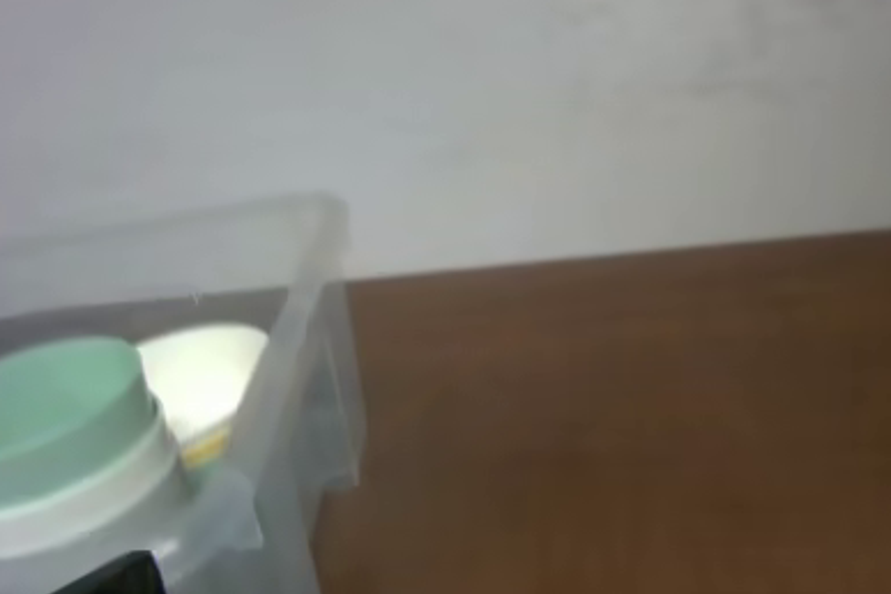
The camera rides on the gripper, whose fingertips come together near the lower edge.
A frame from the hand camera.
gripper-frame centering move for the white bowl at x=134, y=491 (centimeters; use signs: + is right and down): [-13.6, 9.0]
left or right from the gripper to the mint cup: left
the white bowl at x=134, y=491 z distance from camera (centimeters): 25.6
